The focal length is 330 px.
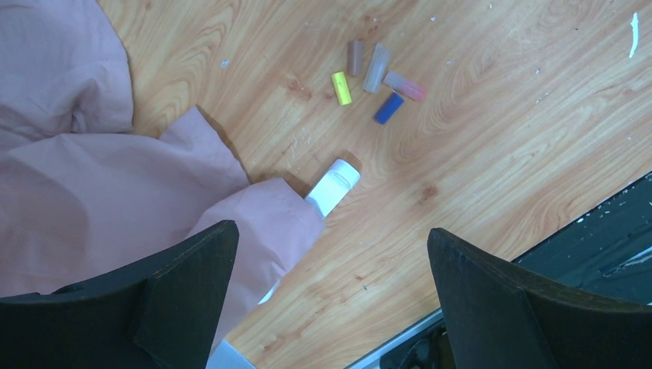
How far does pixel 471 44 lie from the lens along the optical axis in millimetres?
292

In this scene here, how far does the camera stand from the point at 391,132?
1.080ft

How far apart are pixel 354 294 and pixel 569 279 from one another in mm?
229

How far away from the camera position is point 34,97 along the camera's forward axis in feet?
1.076

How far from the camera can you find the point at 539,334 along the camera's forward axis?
0.220 ft

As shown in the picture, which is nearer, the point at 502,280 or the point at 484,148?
the point at 502,280

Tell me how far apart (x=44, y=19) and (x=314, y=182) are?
0.333m

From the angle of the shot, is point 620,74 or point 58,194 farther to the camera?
point 58,194

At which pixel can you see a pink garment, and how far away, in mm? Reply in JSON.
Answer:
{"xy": [70, 184], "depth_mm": 339}

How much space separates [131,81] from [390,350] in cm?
43.8

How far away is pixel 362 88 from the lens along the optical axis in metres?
0.319

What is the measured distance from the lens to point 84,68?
1.080 feet

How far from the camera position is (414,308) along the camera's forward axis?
0.390m

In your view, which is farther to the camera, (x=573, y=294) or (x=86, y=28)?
(x=86, y=28)

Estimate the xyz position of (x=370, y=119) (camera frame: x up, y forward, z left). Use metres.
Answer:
(0.068, 0.329, -0.039)

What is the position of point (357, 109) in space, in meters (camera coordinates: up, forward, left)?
(0.077, 0.328, -0.025)

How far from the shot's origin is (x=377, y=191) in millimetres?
351

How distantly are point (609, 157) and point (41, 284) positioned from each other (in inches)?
19.51
